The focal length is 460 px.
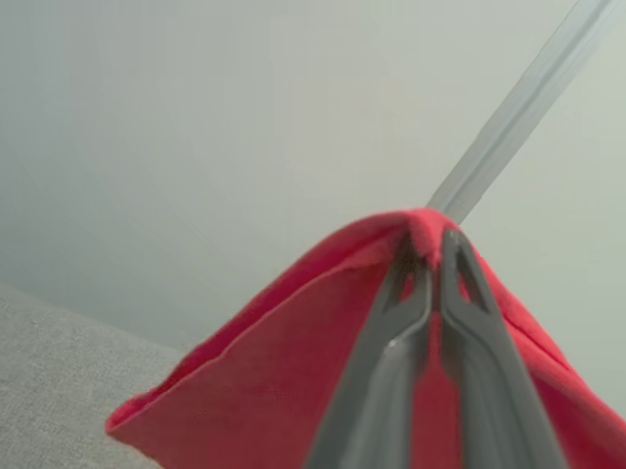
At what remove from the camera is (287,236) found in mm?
722

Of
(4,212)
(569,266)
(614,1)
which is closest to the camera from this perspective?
(614,1)

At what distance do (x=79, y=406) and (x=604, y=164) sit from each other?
759mm

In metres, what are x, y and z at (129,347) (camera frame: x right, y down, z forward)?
(-0.149, 0.094, 0.426)

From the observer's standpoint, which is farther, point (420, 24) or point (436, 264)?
point (420, 24)

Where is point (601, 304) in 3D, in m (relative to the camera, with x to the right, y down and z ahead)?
(0.556, 0.140, 0.804)

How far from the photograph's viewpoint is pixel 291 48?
0.608 m

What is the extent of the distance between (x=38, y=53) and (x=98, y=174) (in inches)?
6.19

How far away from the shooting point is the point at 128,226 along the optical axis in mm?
710

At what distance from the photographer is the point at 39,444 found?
0.314 m

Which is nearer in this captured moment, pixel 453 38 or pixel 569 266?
pixel 453 38

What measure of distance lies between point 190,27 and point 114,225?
0.291 metres

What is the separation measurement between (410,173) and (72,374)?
48.2 centimetres

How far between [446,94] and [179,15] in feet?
1.164

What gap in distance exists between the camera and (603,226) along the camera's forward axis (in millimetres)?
734

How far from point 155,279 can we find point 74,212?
0.455 ft

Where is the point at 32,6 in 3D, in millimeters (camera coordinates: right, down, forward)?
(-319, -264, 590)

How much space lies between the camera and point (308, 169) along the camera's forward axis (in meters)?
0.678

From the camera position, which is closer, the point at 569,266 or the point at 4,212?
the point at 4,212

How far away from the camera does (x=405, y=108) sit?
64.0 centimetres

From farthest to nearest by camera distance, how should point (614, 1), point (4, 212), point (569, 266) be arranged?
point (569, 266)
point (4, 212)
point (614, 1)

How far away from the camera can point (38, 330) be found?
0.391m

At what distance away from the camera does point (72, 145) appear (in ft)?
2.169
